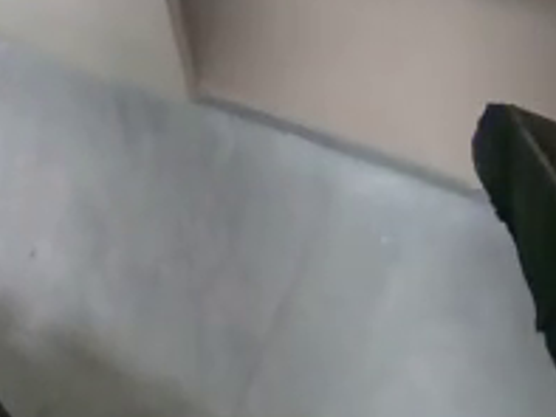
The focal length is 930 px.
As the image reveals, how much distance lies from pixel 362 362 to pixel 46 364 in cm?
27.9

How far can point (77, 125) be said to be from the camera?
2.887 feet

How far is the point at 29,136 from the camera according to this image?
2.891 feet

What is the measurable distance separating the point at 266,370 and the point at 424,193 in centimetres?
20.3

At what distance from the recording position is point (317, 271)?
0.832 metres

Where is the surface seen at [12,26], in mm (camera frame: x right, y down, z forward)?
(-190, -131, 644)

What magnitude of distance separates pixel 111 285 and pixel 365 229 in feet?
0.755

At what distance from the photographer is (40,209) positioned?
0.869 metres

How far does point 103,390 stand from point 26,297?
0.372ft

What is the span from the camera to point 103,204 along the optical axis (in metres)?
0.865

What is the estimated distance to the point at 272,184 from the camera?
0.852 metres

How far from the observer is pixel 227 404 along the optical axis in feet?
2.677

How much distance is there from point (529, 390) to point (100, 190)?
395 mm

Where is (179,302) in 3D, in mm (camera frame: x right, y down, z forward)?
(-91, 85, 843)

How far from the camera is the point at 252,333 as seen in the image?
82.9 centimetres

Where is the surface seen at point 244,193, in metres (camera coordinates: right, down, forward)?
(-0.034, -0.014, 0.855)

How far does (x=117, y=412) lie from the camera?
2.706 feet
